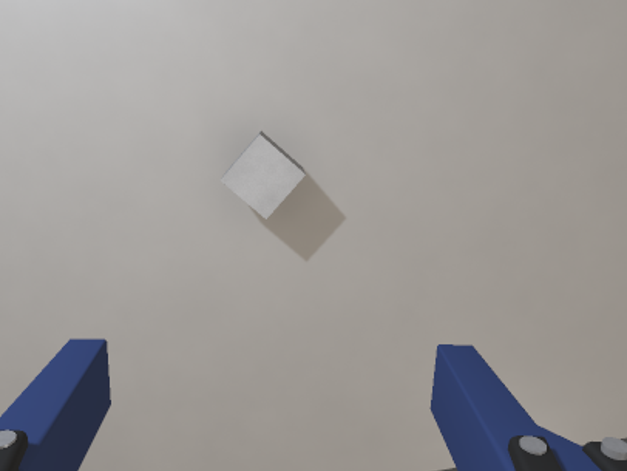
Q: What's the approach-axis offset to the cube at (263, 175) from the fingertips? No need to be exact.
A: 28 centimetres ahead.
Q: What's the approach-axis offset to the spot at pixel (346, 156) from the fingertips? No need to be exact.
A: 33 centimetres ahead.
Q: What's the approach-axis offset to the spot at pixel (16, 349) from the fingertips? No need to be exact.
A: 32 centimetres ahead.
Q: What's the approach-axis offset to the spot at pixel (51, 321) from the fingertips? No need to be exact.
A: 32 centimetres ahead.
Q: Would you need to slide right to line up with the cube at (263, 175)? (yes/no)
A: No.
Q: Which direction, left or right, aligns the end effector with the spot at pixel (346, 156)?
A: For the spot at pixel (346, 156), it's right.
